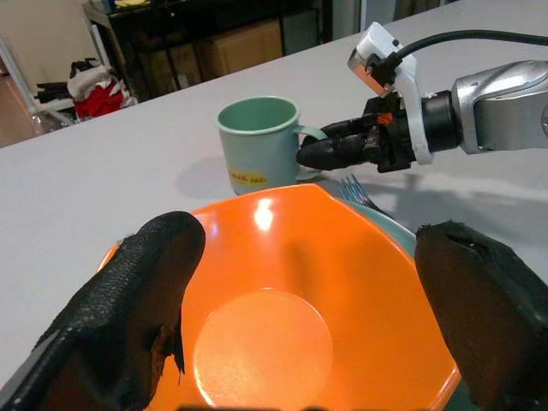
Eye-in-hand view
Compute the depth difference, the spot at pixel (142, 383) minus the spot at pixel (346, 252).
approx. -6.5 inches
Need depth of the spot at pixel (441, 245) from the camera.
approx. 3.4 inches
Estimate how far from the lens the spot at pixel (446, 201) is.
approx. 12.9 inches
